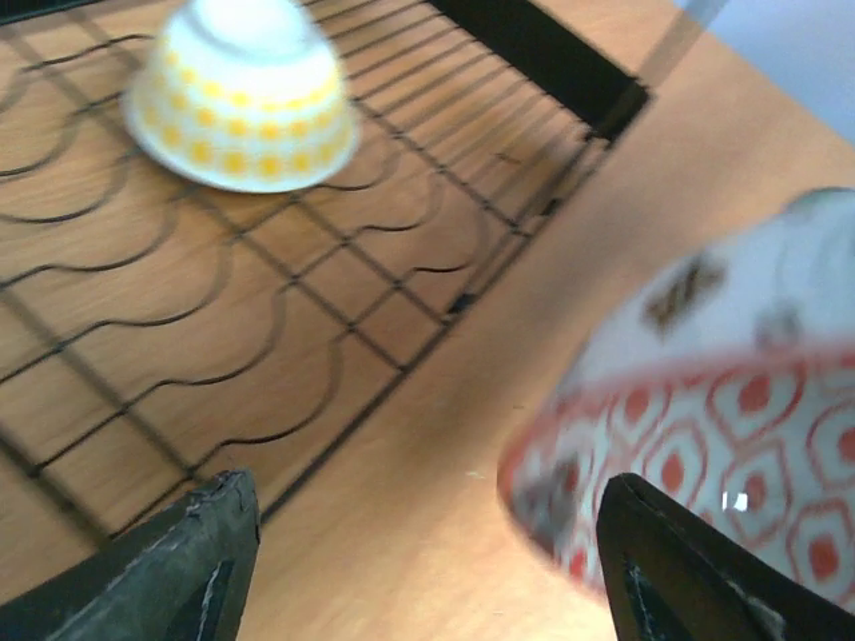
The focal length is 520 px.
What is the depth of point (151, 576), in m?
0.061
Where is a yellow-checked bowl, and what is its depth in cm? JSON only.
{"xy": [243, 104], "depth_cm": 24.0}
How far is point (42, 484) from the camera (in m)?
0.195
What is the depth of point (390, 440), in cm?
24.8
